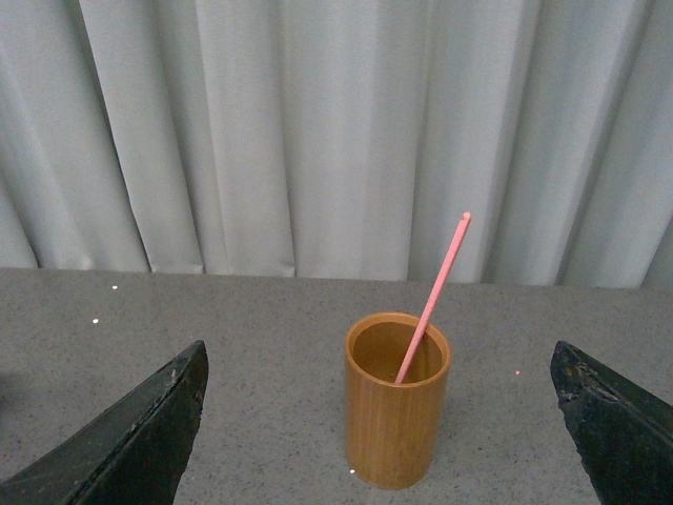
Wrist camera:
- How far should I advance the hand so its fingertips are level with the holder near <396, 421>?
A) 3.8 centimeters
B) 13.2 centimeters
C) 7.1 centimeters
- B
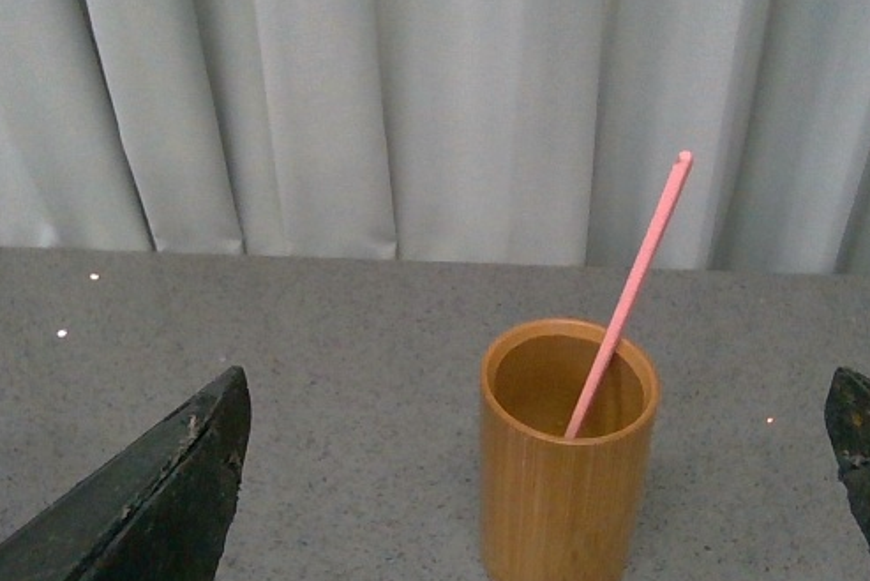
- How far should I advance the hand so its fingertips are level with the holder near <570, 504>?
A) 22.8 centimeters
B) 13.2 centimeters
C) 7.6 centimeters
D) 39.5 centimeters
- B
